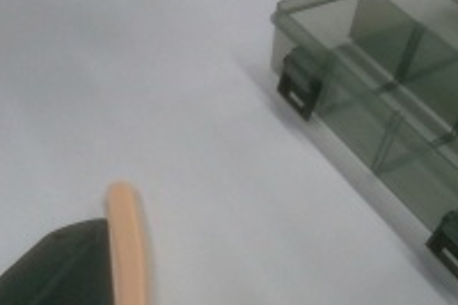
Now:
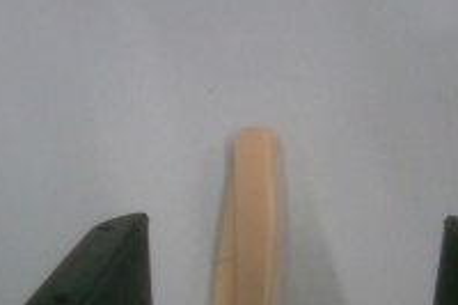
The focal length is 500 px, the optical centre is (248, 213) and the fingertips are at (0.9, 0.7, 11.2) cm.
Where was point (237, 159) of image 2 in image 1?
[108, 199]
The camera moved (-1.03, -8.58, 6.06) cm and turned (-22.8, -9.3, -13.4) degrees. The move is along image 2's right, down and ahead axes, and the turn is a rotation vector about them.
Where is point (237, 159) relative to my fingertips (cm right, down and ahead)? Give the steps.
In image 1: (108, 199)
Lens distortion: small
Corrected for the turn = (108, 199) rotated by (22.8, 9.3, 13.4) degrees = (215, -35)
Disparity in y = -35 - 159 = -194 px
Pixels from centre = -35 - 213 = -248 px
Depth = (focal length × move down - pixels from centre × move ahead) / disparity = (500 × (-8.58) - (-248) × 6.06) / (-194) = (-4290 - (-1502.88)) / (-194) = -2787.12 / (-194) = 14.4 cm
Right of the camera = (x - centre x) × depth / focal length = (237 - 248) × 14.4 / 500 = -0.3 cm
Down from the camera = (y - centre y) × depth / focal length = (159 - 213) × 14.4 / 500 = -1.6 cm
From the fingertips = (right, down, depth) - fingertips = (-0.3, -1.6, 14.4) - (0.9, 0.7, 11.2) = (-1.2, -2.3, 3.2) cm
Would the fingertips close on that exact spot? no
